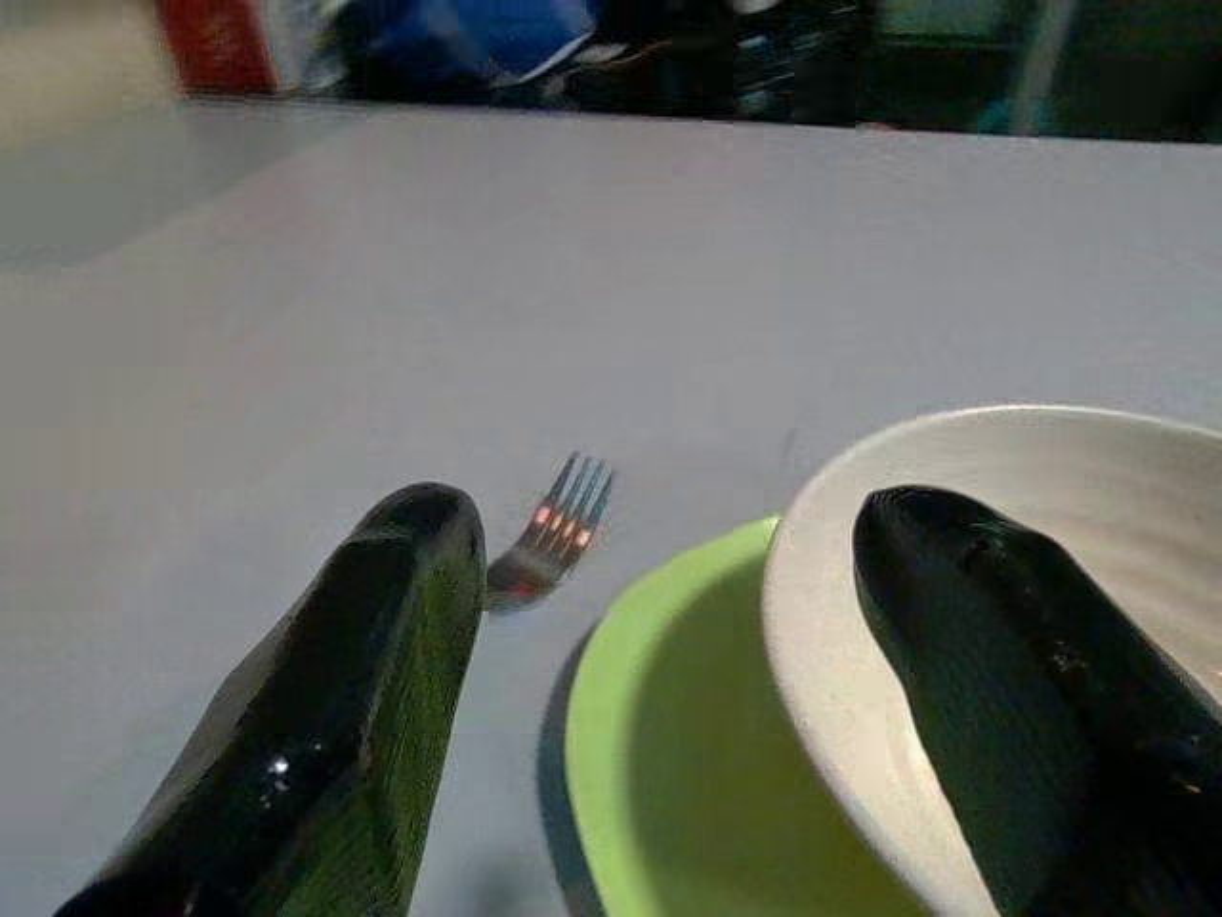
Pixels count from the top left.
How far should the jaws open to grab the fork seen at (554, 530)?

0.022 m or so.

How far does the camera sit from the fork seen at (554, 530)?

I'd estimate 0.268 m.

